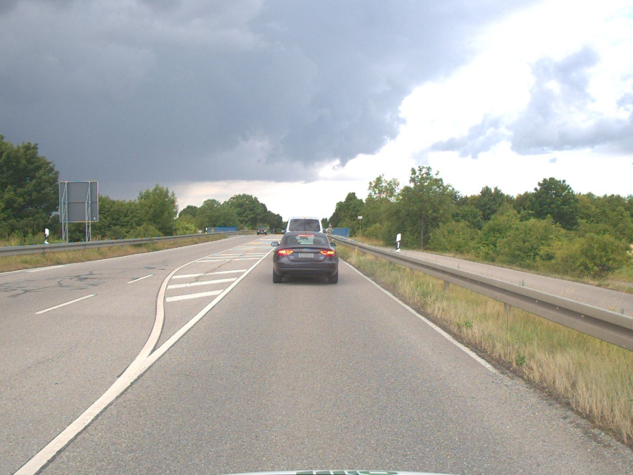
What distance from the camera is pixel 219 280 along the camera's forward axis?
60.1 ft

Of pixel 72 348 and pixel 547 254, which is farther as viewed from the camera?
pixel 547 254

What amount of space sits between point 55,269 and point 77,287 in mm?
6180

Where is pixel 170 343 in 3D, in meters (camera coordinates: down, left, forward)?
(1.32, 1.92, 8.37)

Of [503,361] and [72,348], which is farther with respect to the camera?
[72,348]

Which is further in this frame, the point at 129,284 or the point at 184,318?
the point at 129,284

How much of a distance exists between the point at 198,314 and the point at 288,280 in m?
7.53

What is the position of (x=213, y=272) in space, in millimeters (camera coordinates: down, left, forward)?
(1107, 3467, 21445)

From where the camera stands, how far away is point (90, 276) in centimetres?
1907

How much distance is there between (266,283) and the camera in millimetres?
17267

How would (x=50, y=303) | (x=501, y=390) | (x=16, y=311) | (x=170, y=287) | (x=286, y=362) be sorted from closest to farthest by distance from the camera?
(x=501, y=390) → (x=286, y=362) → (x=16, y=311) → (x=50, y=303) → (x=170, y=287)

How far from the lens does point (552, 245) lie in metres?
24.2

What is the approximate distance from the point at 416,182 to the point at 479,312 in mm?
38210

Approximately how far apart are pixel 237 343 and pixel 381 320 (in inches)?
120

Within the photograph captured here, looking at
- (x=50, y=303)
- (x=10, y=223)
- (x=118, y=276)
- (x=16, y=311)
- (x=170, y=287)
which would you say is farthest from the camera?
(x=10, y=223)

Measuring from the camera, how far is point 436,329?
975 centimetres

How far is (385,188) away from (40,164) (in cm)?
3078

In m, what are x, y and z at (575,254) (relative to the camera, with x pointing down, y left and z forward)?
(0.56, -9.24, 22.80)

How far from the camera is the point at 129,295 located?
14227 millimetres

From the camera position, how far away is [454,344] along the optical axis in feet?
27.9

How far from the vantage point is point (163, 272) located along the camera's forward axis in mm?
20790

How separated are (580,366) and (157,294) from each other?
400 inches

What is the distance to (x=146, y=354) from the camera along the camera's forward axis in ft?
25.0
